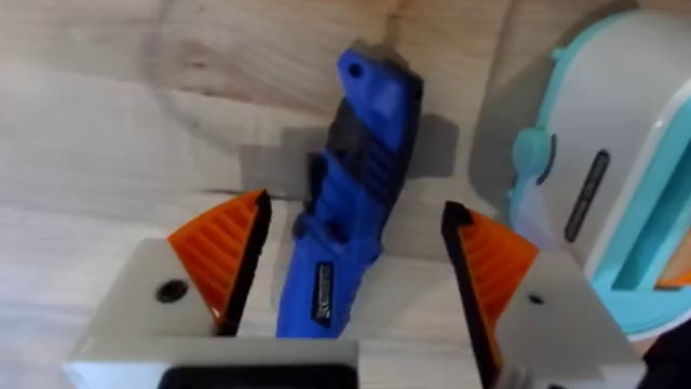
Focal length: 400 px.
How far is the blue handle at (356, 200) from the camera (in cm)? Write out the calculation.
Actual size ≈ 4.5 cm
Opposite edges: (310, 188), (391, 209)
Apparent size = √((391 - 310)² + (209 - 188)²) = 84 px
Depth = focal length · actual size / apparent size = 400 · 4.5 / 84 = 21.4 cm
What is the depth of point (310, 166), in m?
0.217
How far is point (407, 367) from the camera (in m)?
0.331
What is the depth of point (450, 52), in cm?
21.0
